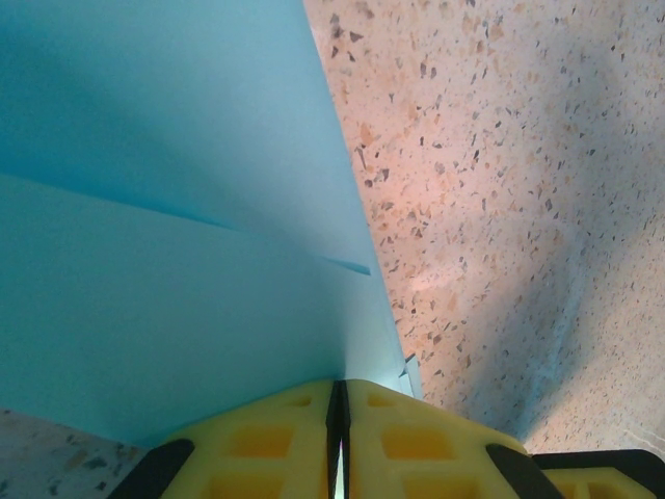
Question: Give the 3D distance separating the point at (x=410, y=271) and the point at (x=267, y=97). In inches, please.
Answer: Close to 2.1 inches.

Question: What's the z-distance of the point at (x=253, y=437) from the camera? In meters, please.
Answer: The camera is 0.069 meters from the point at (x=253, y=437).

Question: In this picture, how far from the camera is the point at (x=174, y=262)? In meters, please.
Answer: Looks like 0.063 meters.

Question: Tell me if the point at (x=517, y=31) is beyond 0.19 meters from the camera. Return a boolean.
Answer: False

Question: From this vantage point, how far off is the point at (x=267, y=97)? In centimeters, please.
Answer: Around 6.5 centimeters.

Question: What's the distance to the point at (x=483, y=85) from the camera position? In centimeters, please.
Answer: It's about 9.6 centimeters away.

